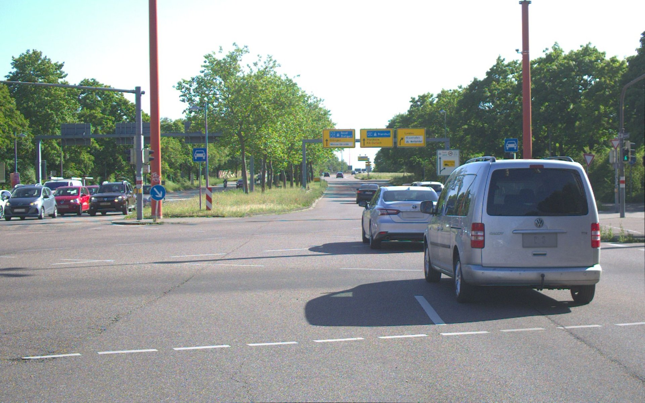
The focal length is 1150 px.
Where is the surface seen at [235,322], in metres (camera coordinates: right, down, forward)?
(-0.93, 1.37, 12.72)

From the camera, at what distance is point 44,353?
10627 mm

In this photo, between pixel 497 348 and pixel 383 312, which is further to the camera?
pixel 383 312

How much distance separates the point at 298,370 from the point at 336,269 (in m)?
10.6

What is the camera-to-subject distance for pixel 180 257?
2317cm

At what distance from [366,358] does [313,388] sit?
1.47 m

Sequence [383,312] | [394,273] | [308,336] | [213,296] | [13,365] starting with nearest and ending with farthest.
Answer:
[13,365] → [308,336] → [383,312] → [213,296] → [394,273]

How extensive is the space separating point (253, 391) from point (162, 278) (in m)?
9.72

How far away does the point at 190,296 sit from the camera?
15509 mm

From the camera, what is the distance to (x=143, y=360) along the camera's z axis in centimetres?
1028

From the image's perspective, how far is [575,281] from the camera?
13.3 meters

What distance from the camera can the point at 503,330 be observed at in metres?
12.2

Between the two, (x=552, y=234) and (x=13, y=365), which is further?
(x=552, y=234)

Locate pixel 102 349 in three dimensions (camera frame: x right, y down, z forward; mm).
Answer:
(-2087, 1440, 11012)

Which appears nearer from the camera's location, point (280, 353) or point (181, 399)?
point (181, 399)

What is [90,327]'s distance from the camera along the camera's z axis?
12.3 metres

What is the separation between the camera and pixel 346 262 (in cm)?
2200

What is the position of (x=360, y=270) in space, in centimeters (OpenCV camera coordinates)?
(69, 126, 1985)

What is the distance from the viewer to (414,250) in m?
25.9

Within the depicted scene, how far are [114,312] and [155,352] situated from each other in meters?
3.11

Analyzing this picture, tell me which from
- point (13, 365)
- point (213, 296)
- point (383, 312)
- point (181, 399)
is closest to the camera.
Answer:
point (181, 399)

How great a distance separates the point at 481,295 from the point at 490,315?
505 millimetres

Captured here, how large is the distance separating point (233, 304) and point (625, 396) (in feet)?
22.5
